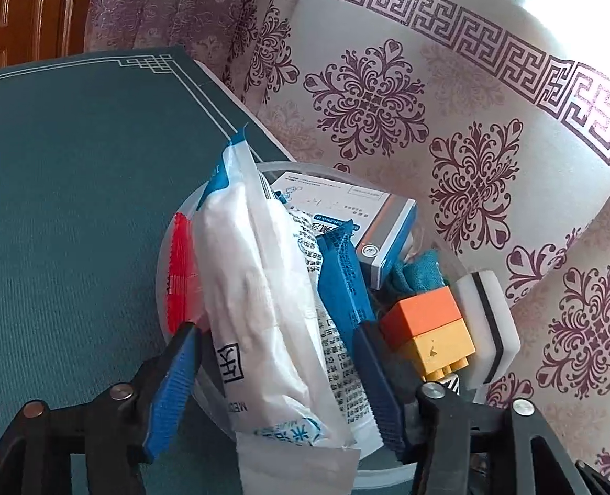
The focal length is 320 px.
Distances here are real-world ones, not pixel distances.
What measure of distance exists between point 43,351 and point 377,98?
35.8 centimetres

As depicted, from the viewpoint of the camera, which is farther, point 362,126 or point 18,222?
point 362,126

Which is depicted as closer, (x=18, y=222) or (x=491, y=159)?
(x=18, y=222)

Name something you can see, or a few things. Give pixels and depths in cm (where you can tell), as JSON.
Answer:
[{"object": "white printed packet", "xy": [256, 284], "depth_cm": 10.0}, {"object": "clear plastic bowl", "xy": [375, 472]}, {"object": "teal mat", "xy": [15, 216], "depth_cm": 15.3}]

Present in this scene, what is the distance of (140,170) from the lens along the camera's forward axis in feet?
0.75

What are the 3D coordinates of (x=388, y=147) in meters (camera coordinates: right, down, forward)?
(0.094, -0.110, 0.341)

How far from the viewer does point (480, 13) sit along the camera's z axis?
0.21m

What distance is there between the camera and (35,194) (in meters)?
0.17

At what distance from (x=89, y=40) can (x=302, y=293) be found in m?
0.49

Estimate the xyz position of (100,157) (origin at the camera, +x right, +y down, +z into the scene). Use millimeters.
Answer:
(-166, -74, 218)

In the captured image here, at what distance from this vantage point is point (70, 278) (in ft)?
0.49

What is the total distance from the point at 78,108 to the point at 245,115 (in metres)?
0.19

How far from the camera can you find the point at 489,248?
0.22 metres

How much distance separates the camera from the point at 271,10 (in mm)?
339

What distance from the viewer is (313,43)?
0.27 metres

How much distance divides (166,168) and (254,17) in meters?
0.34

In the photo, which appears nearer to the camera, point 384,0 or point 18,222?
point 18,222

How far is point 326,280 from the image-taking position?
0.14m
